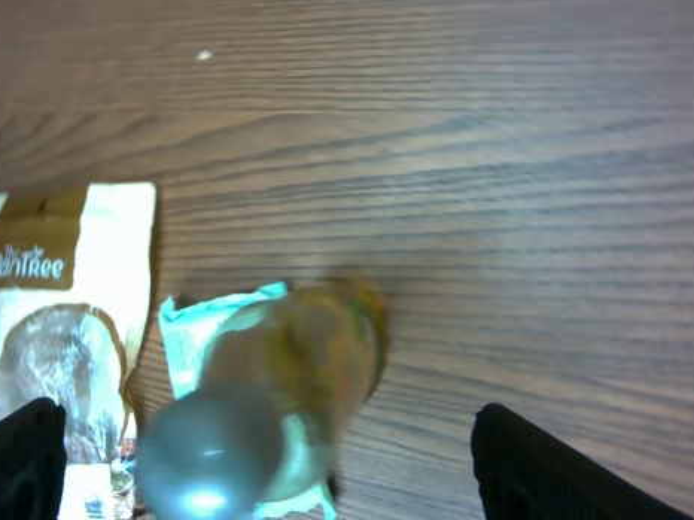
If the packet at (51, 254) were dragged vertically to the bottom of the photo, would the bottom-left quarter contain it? yes
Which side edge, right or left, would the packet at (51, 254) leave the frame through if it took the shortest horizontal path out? left
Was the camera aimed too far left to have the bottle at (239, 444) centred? no
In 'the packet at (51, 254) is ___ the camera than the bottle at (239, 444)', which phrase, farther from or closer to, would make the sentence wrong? closer to
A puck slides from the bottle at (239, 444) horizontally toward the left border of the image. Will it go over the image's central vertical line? no
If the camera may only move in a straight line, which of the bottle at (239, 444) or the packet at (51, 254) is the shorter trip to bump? the bottle
